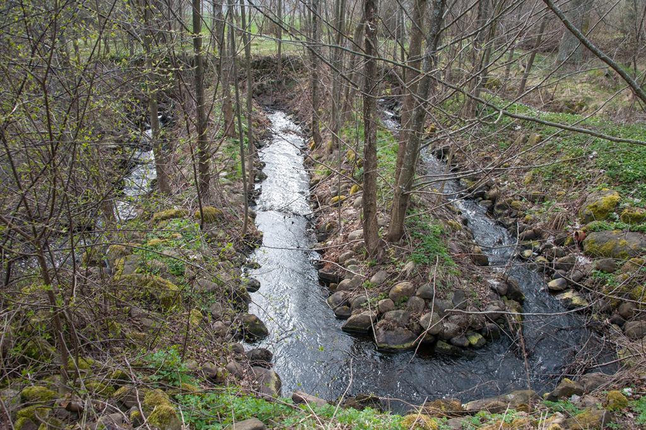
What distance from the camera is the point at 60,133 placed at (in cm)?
321

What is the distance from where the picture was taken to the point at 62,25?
3197 millimetres

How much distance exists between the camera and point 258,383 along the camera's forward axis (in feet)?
18.2

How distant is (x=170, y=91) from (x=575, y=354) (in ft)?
32.5

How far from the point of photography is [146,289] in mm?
5656

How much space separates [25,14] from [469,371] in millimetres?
7035

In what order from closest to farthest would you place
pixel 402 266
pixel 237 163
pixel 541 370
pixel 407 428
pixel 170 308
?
pixel 407 428 < pixel 170 308 < pixel 541 370 < pixel 402 266 < pixel 237 163

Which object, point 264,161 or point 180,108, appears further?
point 264,161

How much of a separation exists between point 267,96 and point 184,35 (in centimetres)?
1572

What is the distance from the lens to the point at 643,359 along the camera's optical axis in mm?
5637

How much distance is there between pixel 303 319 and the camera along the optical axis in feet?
25.1

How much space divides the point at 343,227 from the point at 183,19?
19.8 ft

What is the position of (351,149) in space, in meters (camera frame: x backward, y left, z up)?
(-9.16, -0.64, 1.48)

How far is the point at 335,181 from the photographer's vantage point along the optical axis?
473 inches

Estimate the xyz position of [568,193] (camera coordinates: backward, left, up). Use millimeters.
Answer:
(-10523, -6321, 544)

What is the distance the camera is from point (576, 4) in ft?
45.5

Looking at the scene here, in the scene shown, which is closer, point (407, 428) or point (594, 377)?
point (407, 428)

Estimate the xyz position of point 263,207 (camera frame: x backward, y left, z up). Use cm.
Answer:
(-1173, 171, 21)

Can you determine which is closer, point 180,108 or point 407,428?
point 407,428

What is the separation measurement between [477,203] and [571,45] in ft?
29.5

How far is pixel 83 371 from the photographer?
4074 mm

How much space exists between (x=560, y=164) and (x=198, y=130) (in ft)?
31.1

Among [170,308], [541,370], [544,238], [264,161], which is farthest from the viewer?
[264,161]
